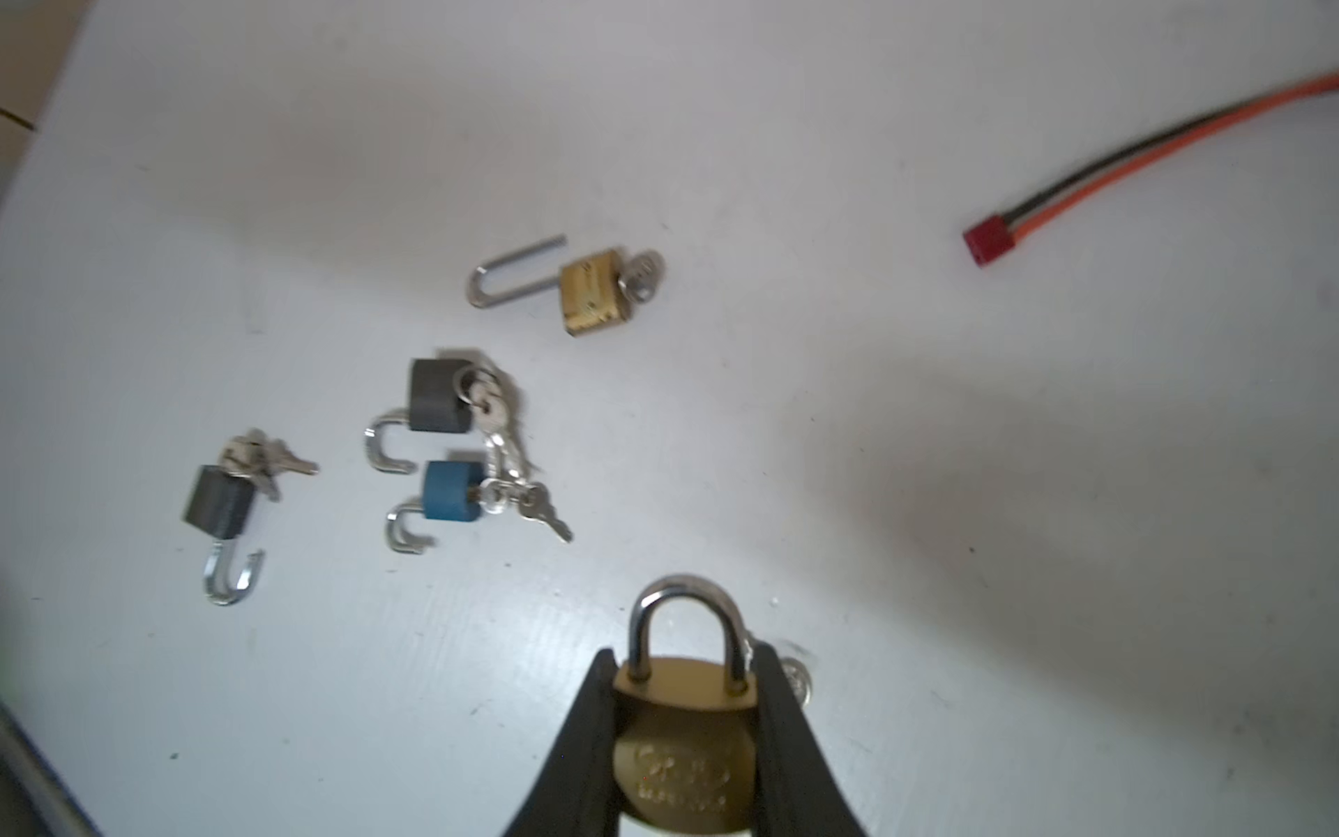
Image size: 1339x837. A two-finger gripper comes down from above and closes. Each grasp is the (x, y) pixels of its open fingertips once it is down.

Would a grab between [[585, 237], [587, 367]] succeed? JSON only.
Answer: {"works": true}

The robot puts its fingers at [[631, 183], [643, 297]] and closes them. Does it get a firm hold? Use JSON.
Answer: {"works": false, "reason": "slips"}

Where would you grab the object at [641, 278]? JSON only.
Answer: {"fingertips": [[603, 237], [619, 353]]}

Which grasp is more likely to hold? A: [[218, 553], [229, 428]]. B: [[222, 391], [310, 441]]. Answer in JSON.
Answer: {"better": "A", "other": "misses"}

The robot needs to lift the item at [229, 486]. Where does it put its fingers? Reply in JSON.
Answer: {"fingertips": [[226, 559], [248, 418]]}

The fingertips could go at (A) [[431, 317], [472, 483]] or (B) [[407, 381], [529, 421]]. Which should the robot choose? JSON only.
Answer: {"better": "B", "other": "blocked"}

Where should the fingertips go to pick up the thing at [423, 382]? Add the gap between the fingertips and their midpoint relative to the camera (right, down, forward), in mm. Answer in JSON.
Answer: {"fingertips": [[406, 370], [532, 426]], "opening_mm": 79, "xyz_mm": [-102, -5, 217]}

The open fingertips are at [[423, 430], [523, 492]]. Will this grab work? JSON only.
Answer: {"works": false, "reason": "slips"}

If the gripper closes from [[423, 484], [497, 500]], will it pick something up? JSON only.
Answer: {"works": true}

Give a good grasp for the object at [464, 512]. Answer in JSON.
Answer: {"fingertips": [[419, 489], [503, 492]]}

